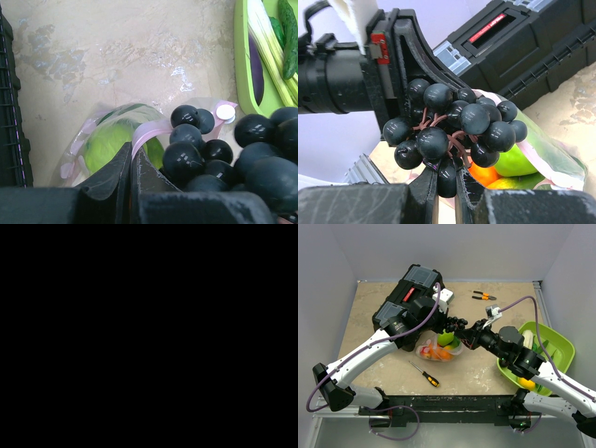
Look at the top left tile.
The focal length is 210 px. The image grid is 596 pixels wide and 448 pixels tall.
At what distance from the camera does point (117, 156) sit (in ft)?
0.374

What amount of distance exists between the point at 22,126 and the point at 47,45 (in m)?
0.169

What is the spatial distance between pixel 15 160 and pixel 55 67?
209mm

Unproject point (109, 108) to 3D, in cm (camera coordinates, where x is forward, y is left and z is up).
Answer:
(42.4, 7.9, 0.7)

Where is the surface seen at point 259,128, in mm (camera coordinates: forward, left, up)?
(115, -60, -9)

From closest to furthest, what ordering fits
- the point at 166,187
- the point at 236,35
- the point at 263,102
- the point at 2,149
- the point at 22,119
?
the point at 166,187
the point at 2,149
the point at 22,119
the point at 236,35
the point at 263,102

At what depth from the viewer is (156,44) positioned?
18.28 inches

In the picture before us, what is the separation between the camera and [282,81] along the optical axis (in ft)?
1.515

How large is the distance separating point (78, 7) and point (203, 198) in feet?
1.673

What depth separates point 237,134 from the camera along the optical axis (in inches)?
4.86

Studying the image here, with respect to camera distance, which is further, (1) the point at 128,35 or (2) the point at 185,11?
(2) the point at 185,11

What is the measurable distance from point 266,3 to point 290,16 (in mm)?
65

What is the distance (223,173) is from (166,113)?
0.327m

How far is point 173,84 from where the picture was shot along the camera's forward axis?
17.85 inches

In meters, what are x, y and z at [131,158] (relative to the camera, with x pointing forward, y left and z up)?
(0.115, 0.009, -0.025)

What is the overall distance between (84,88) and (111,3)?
0.668 ft

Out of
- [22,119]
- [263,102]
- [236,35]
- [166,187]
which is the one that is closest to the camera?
[166,187]

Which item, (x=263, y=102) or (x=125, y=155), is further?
(x=263, y=102)

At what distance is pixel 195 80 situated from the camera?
0.463m

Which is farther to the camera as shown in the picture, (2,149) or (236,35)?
(236,35)

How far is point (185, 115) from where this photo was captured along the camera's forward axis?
0.138 m

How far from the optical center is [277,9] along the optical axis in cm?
52.3

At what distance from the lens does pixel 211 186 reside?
100 millimetres
